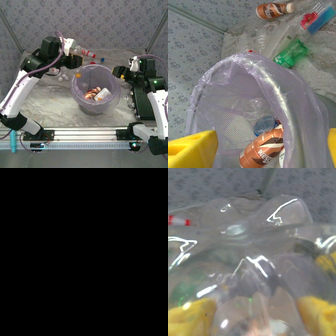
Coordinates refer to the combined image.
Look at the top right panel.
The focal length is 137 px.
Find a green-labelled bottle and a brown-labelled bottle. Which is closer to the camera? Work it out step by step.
Green-labelled bottle: pixel (290, 56), depth ≈ 42.5 cm
Brown-labelled bottle: pixel (262, 148), depth ≈ 27.3 cm
Depths: 27.3 < 42.5
Answer: brown-labelled bottle
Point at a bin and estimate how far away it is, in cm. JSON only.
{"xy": [274, 84], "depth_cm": 13.2}
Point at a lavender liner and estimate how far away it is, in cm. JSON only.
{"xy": [299, 115], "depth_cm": 12.6}
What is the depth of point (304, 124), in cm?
12.7
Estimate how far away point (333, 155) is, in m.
0.087
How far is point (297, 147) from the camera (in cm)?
11.0
